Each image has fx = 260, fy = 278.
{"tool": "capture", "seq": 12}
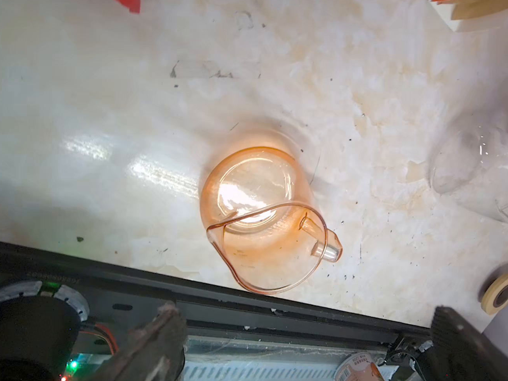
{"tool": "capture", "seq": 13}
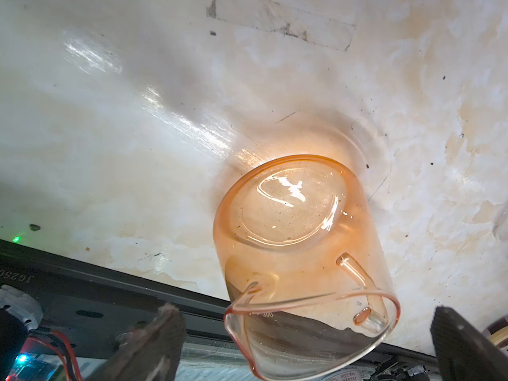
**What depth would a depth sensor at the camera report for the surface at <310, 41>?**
0.124 metres.

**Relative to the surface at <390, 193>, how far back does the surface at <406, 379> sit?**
0.261 metres.

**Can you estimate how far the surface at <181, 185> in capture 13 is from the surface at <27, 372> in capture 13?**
0.114 metres.

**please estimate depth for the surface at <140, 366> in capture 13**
0.083 metres.

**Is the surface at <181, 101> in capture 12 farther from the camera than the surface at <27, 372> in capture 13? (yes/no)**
Yes.

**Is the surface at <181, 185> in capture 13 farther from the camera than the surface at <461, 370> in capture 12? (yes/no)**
Yes.

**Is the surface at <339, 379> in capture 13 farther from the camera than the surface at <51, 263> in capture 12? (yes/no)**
Yes.

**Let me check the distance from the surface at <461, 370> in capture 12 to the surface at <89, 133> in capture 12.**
0.250 metres.

